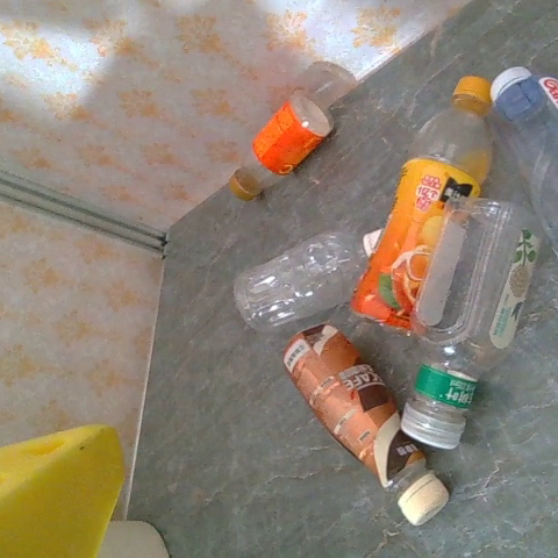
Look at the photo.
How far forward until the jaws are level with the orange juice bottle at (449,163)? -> 26.3 cm.
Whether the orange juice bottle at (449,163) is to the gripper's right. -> Yes.
